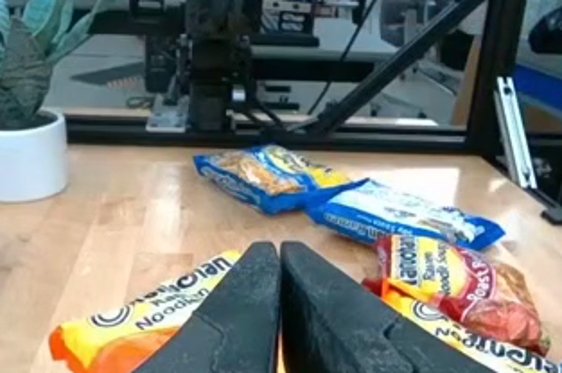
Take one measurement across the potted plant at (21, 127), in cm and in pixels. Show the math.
Physical span ≈ 17.7 cm
Edge pixels: (18, 14), (23, 199)
Apparent span = √((23 − 18)² + (199 − 14)²) = 185 px
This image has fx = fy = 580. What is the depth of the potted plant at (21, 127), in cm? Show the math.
Distance = focal length × physical span / apparent span = 580 × 17.7 / 185 = 55.5 cm
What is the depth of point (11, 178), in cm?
56.7
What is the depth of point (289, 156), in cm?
64.6
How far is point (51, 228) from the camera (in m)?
0.522
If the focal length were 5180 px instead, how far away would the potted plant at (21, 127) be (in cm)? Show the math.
Distance = focal length × physical span / apparent span = 5180 × 17.7 / 185 = 495.6 cm
